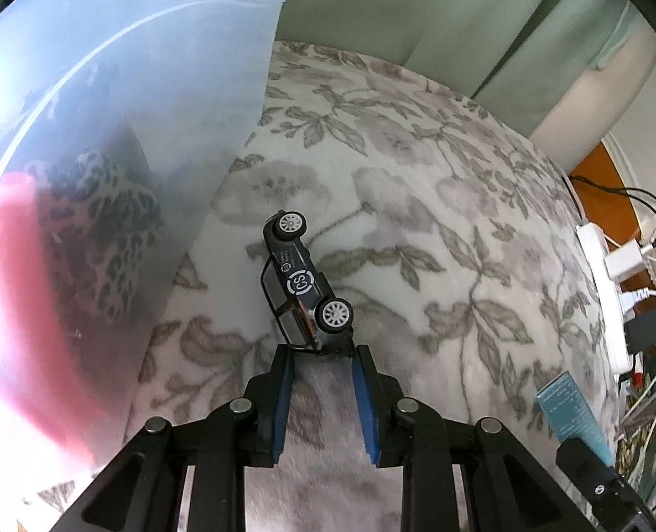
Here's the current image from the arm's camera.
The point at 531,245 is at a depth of 23.2cm.
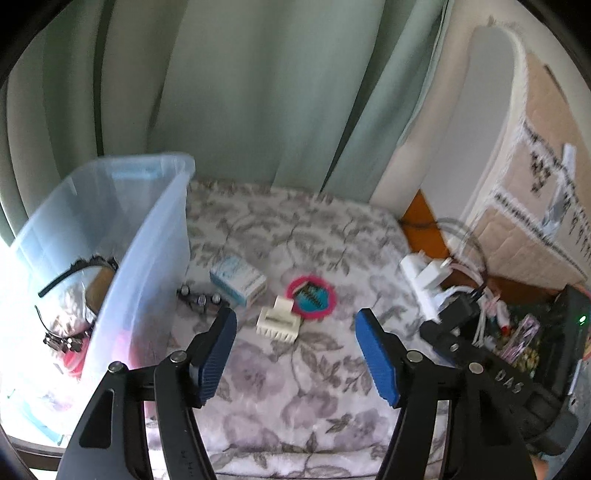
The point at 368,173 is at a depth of 47.3cm.
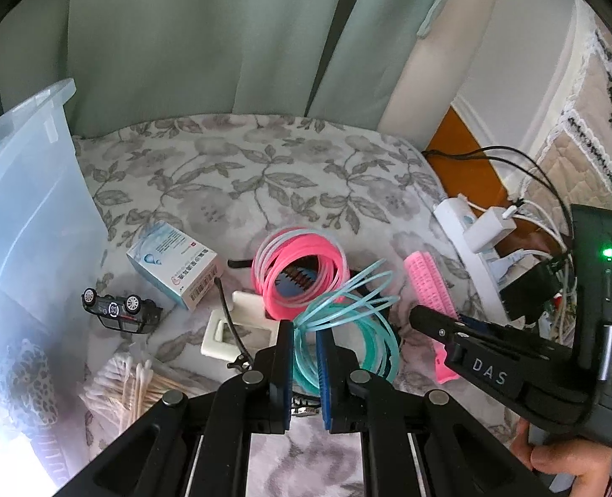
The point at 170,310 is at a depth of 18.4cm.
